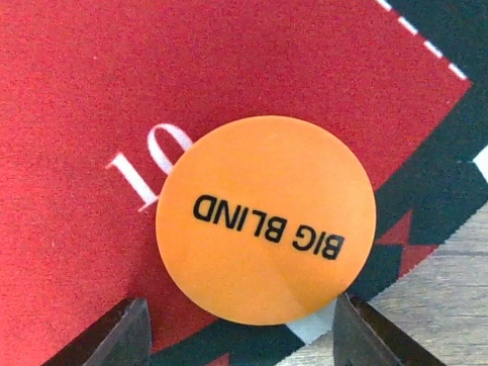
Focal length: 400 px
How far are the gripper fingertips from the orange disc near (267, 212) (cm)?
Measured at the fingertips, my distance to the orange disc near (267, 212) is 2.9 cm.
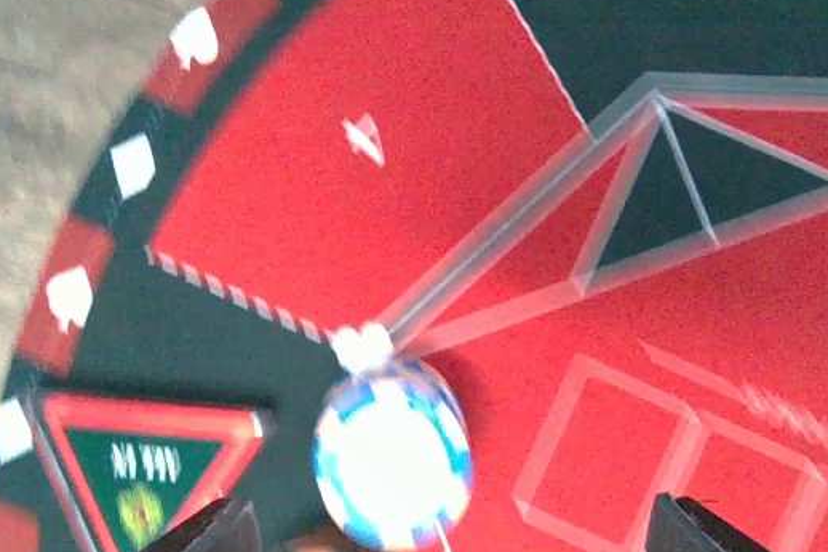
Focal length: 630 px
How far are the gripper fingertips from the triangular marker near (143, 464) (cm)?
Measured at the fingertips, my distance to the triangular marker near (143, 464) is 11.9 cm.
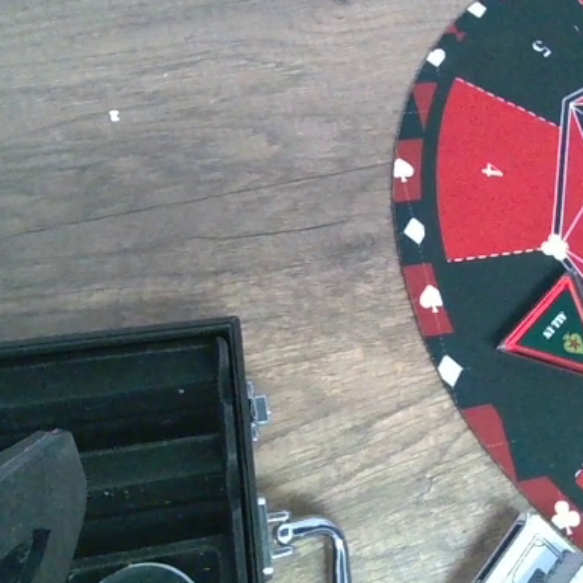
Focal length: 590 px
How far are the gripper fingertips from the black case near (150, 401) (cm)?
Measured at the fingertips, my distance to the black case near (150, 401) is 22.6 cm.
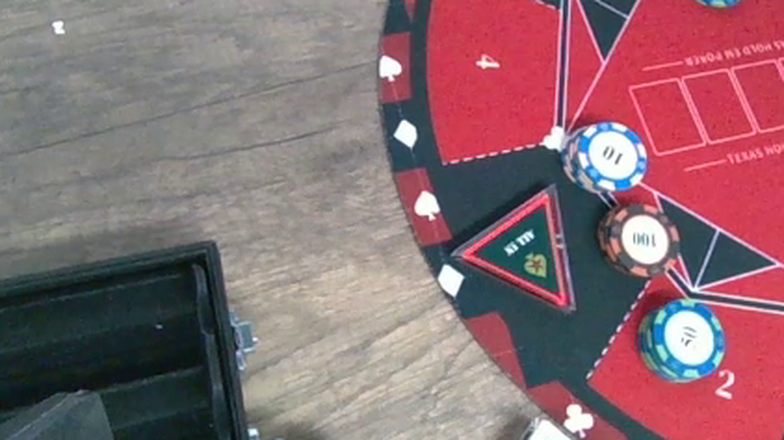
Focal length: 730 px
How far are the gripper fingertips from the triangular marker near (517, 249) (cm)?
Measured at the fingertips, my distance to the triangular marker near (517, 249) is 29.5 cm.
